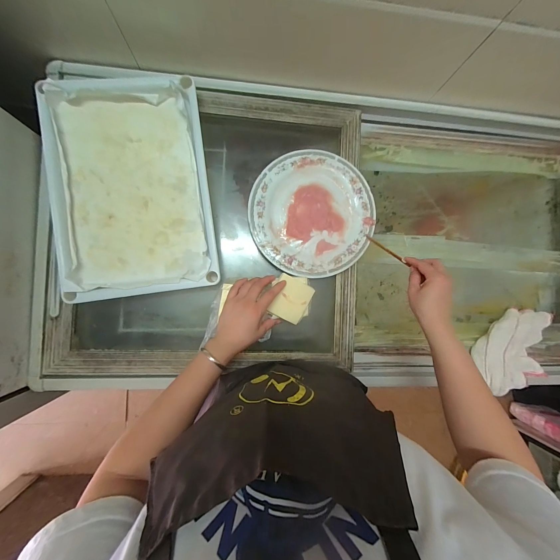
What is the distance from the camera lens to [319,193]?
19.73 inches

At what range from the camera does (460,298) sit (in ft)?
1.932

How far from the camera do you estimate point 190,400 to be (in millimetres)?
361

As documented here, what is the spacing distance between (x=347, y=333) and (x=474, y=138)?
55.8cm

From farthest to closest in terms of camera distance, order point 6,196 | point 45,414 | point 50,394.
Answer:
point 45,414 > point 50,394 > point 6,196

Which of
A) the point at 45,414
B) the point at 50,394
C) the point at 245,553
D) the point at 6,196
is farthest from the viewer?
the point at 45,414

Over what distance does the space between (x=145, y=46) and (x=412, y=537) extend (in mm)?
759

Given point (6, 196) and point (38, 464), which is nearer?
point (6, 196)

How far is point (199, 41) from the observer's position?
50.9 centimetres

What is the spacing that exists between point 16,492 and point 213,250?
171.7 cm

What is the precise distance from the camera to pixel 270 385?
1.022ft

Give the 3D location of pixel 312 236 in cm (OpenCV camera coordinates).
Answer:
(6.5, -8.8, 51.2)

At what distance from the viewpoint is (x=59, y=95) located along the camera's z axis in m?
0.442

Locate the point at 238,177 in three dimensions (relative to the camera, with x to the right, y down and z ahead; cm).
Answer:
(-8.3, -20.6, 50.4)

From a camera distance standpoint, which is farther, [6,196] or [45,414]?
[45,414]

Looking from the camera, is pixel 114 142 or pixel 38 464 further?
pixel 38 464

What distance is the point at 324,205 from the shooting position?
49.9 cm

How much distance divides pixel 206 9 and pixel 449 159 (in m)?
0.600

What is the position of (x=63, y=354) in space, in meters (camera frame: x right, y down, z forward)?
(-0.403, 0.139, 0.468)

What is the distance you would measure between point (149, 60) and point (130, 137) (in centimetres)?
16.2

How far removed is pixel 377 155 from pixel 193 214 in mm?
429

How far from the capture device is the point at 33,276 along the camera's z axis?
1.528ft

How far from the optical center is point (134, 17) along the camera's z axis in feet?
1.414
